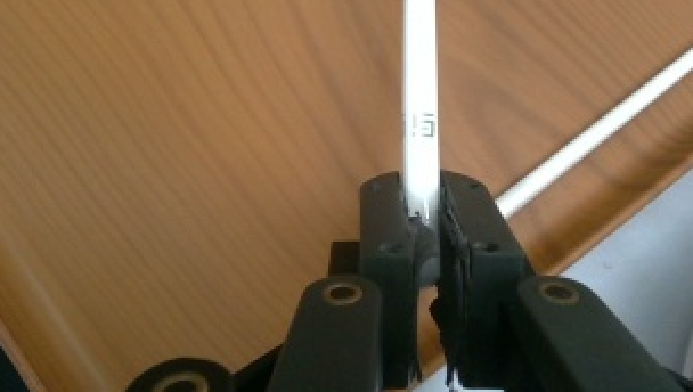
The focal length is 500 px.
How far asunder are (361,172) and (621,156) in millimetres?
76

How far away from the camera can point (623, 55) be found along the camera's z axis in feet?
0.467

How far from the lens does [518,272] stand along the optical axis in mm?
74

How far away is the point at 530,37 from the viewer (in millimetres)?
144

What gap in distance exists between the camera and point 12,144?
149 mm

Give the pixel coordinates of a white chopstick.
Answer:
(420, 51)

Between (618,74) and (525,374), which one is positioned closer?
(525,374)

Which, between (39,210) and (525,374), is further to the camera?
(39,210)

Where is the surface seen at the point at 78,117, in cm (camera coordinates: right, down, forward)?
(-7.8, -2.3, 14.9)

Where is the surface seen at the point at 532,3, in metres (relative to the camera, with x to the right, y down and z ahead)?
(0.056, -0.058, 0.145)

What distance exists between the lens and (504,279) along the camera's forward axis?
0.074 m

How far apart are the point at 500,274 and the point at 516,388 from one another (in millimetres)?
17

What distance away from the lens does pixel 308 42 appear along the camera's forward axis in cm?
14.7

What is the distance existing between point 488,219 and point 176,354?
0.100 metres

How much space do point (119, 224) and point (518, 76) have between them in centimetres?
12.3

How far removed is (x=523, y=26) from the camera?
0.474 ft

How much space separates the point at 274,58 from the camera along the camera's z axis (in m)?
0.147
